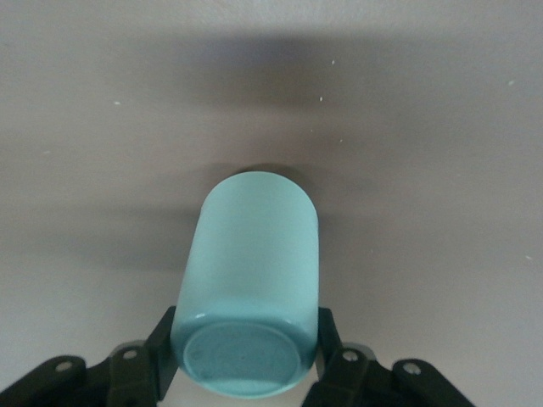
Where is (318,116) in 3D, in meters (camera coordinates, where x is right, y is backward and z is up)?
(0.024, -0.175, 0.047)

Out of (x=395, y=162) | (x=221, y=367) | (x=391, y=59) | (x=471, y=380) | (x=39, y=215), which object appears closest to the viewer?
(x=221, y=367)

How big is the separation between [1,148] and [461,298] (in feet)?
1.04

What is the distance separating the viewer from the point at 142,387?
3.54 inches

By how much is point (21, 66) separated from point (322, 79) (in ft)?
0.52

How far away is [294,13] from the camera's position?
0.499 ft

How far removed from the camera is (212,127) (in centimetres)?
18.1

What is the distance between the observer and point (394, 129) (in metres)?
0.18

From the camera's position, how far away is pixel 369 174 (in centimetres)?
19.0

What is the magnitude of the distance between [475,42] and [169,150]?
0.17m

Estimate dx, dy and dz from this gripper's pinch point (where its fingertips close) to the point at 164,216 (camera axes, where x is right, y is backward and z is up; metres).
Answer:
(-0.060, -0.049, 0.052)

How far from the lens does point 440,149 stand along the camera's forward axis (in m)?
0.18

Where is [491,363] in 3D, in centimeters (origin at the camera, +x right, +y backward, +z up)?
(17.8, -26.5, -13.0)

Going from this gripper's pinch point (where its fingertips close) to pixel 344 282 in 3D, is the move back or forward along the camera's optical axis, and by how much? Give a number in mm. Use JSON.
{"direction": "forward", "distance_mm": 68}

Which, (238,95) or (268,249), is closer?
(268,249)

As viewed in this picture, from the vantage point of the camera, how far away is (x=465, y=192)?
0.19 m

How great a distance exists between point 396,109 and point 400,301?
0.14m

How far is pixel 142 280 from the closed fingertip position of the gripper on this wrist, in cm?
11.5

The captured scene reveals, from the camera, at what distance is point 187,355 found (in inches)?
4.70

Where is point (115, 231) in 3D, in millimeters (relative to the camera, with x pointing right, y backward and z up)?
(-106, -220, -18)

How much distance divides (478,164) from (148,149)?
188mm

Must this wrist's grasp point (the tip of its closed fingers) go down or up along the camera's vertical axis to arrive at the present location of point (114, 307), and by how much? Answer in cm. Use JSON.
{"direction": "down", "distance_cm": 2.1}

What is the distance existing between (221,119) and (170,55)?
40 mm

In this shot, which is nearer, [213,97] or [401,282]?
[213,97]

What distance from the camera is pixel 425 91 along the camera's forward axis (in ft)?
0.54

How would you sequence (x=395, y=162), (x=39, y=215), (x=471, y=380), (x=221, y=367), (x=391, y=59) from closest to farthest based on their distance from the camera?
1. (x=221, y=367)
2. (x=391, y=59)
3. (x=395, y=162)
4. (x=39, y=215)
5. (x=471, y=380)

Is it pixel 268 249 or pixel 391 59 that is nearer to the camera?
pixel 268 249
